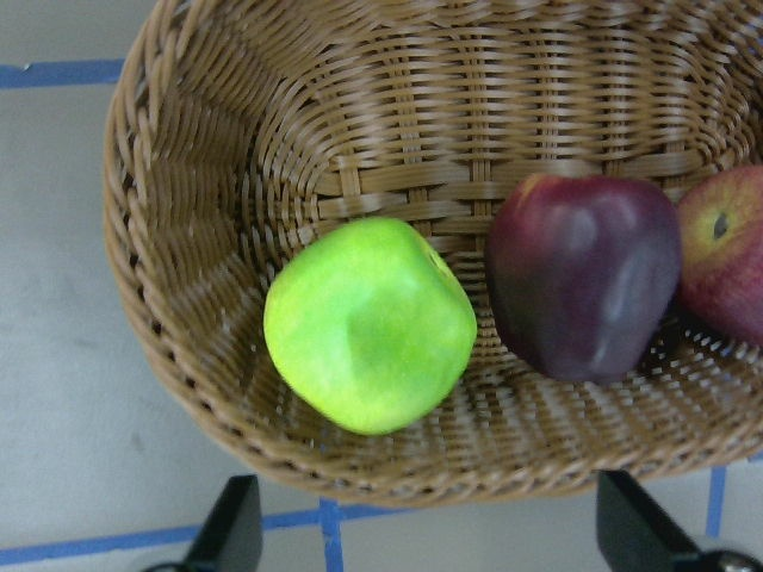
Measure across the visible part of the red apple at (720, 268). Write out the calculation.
Physical span ≈ 7.2 cm
Edge pixels: (720, 173), (720, 331)
Apparent span = 331 - 173 = 158 px
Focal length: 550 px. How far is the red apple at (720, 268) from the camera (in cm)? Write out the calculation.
Distance from the camera = focal length * physical span / apparent span = 550 * 7.2 / 158 = 25.1 cm
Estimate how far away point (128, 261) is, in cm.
19.4
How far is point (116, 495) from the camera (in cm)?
28.5
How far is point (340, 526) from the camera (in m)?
0.31
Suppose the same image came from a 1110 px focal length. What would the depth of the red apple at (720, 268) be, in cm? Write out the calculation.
Distance from the camera = focal length * physical span / apparent span = 1110 * 7.2 / 158 = 50.6 cm
